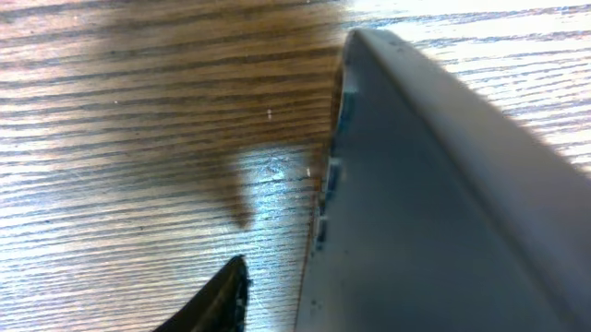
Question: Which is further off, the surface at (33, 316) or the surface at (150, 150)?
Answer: the surface at (33, 316)

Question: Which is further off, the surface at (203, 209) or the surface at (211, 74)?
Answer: the surface at (203, 209)

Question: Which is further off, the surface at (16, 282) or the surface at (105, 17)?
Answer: the surface at (16, 282)

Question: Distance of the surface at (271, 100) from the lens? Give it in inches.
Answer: 3.3 in

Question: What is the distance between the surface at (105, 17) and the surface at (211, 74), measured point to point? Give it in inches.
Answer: 1.1 in

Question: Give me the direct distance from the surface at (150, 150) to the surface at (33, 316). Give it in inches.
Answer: 3.9 in

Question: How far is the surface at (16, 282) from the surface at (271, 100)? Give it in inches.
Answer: 4.8 in

